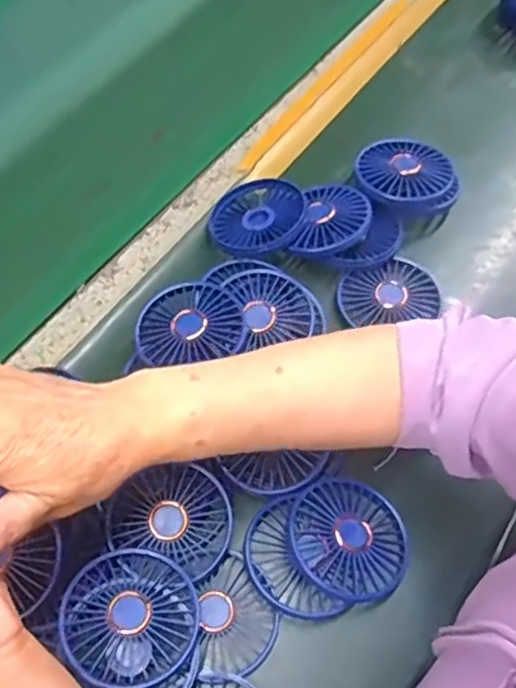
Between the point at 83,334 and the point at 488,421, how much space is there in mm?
327

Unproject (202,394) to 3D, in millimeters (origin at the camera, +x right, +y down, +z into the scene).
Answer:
(-32, 30, 362)

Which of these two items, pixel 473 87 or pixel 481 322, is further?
pixel 473 87

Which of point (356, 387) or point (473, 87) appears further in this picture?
point (473, 87)

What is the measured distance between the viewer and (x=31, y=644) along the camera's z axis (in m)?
0.298

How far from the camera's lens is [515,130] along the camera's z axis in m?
0.689

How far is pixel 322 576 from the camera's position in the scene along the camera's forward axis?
17.13 inches

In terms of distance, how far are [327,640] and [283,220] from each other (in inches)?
13.49

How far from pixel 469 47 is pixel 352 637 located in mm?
604

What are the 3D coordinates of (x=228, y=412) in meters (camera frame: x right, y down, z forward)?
(-0.017, 0.039, 0.364)

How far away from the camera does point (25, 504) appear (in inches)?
11.98

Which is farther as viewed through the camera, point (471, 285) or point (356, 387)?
point (471, 285)

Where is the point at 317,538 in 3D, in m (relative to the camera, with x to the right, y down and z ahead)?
(0.041, 0.137, 0.449)

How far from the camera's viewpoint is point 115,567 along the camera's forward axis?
41.6 centimetres

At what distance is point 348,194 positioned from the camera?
59.8cm

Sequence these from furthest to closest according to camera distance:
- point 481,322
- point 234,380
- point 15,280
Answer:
point 15,280, point 481,322, point 234,380

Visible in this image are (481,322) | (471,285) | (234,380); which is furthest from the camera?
(471,285)

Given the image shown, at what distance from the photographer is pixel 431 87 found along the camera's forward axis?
70.5 centimetres

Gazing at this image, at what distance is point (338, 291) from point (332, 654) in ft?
0.947

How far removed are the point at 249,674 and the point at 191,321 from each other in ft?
0.838

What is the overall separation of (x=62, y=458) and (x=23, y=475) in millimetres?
21

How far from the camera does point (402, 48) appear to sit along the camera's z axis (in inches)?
27.70

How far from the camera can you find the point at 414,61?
709mm
